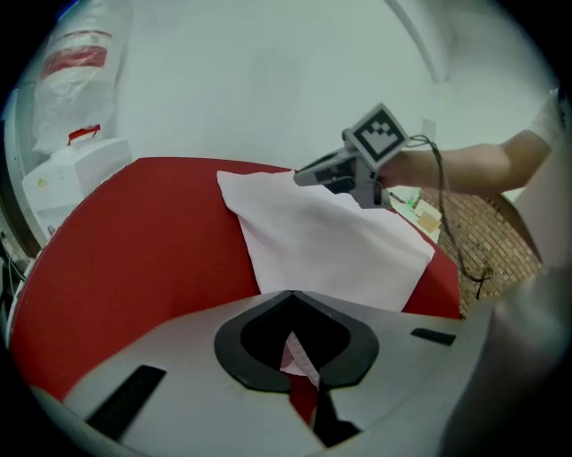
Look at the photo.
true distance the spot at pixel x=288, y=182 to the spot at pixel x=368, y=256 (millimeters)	267
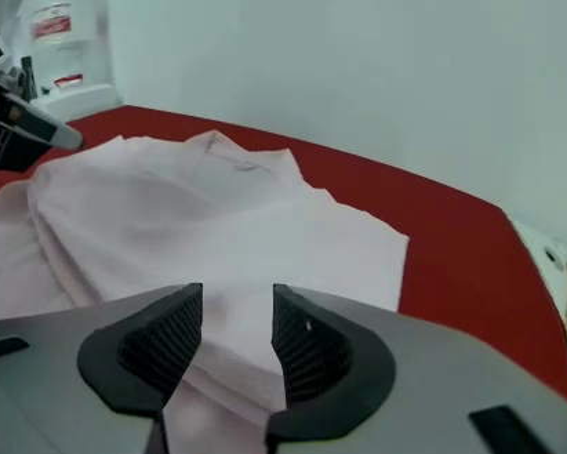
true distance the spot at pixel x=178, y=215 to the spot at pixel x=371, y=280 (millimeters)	193
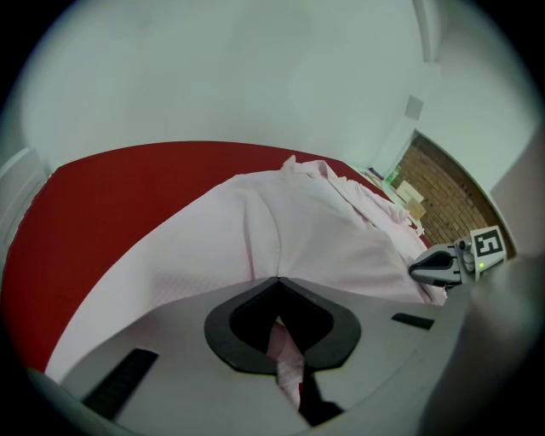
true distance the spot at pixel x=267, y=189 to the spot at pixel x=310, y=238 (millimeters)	89
